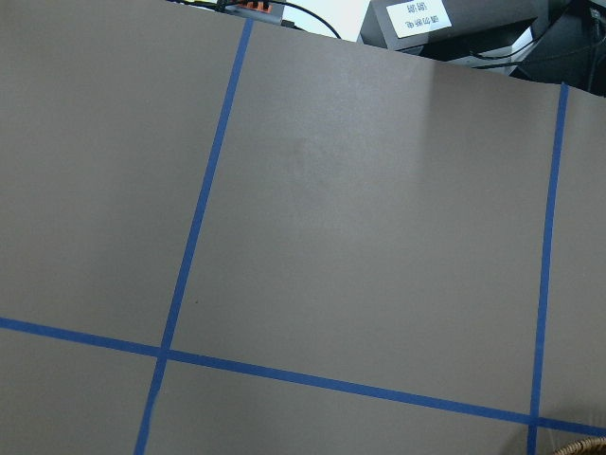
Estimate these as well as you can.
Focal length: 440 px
Q1. Straight-line distance, pixel (61, 284) to pixel (163, 257) (millimetres)? Just the number.
A1. 108

Q2. Is pixel (447, 409) nearer than 250 mm to the camera or not?
A2. No

Q3. From where this photo was taken, how far away is pixel (124, 89) (millimetres)? Just the number.
A3. 502

